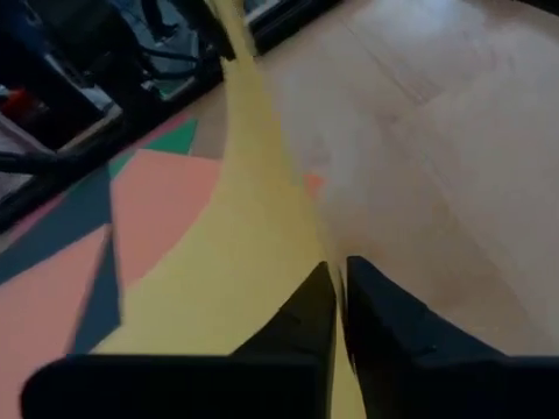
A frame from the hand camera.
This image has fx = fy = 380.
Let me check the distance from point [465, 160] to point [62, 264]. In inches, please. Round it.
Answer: about 15 inches
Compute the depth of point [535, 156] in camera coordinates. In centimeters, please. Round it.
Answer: about 18 centimeters
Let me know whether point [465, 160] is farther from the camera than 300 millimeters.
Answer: no
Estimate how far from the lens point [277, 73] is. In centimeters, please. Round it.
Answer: about 41 centimeters
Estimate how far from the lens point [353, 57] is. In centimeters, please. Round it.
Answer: about 34 centimeters
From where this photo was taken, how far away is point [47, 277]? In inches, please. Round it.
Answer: about 15 inches
